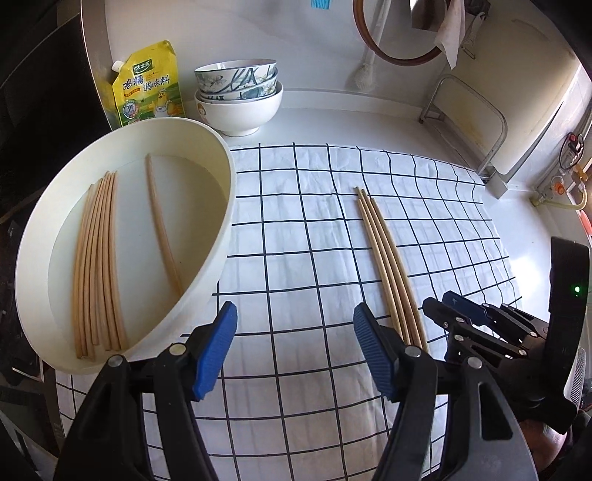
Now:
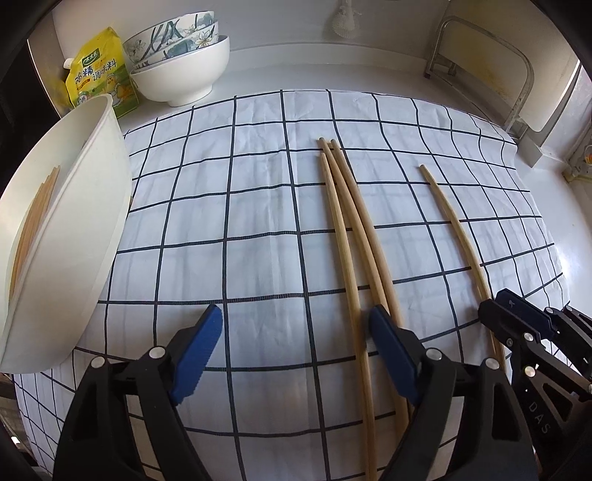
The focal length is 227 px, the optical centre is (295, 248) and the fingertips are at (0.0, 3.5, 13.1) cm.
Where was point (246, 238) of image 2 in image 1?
[324, 250]
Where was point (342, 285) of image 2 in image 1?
[379, 279]
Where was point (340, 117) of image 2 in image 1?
[366, 171]
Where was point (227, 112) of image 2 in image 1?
[290, 157]
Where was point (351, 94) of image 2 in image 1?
[374, 153]
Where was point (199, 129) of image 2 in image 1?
[269, 167]
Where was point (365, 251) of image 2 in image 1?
[389, 260]
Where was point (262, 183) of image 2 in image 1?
[325, 216]
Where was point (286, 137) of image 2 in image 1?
[334, 183]
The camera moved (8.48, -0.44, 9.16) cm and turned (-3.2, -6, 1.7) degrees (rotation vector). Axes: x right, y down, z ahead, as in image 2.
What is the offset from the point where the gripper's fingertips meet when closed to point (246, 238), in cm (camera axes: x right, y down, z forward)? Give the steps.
Same point in image 1: (324, 250)
Lens distortion: small
With the camera's turn undone = (324, 250) rotated by (3.2, 6, -1.7) degrees = (348, 236)
Shift in x = 348 - 246 = 102 px
Pixels from centre = 348 - 295 = 53 px
Depth = (focal length * move right - pixels from centre * move ahead) / shift = (227 * 8.48 - 53 * 9.16) / 102 = (1924.96 - 485.48) / 102 = 1439.48 / 102 = 14.1 cm
Right of the camera = (x - centre x) * depth / focal length = (246 - 295) * 14.1 / 227 = -3.0 cm
Down from the camera = (y - centre y) * depth / focal length = (238 - 248) * 14.1 / 227 = -0.6 cm
Offset = (right, down, depth) - fingertips = (-3.0, -0.6, 14.1) - (0.0, 3.5, 13.1) = (-3.0, -4.1, 1.0) cm
Would closing now pinch that exact spot? no
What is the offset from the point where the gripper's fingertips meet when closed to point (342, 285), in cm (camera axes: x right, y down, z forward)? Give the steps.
Same point in image 1: (379, 279)
Lens distortion: too large to triangulate
Depth by eye ~ 12.7 cm
Right of the camera = (x - centre x) * depth / focal length = (342 - 295) * 12.7 / 227 = 2.6 cm
Down from the camera = (y - centre y) * depth / focal length = (285 - 248) * 12.7 / 227 = 2.1 cm
Offset = (right, down, depth) - fingertips = (2.6, 2.1, 12.7) - (0.0, 3.5, 13.1) = (2.6, -1.4, -0.4) cm
Would closing now pinch that exact spot? maybe
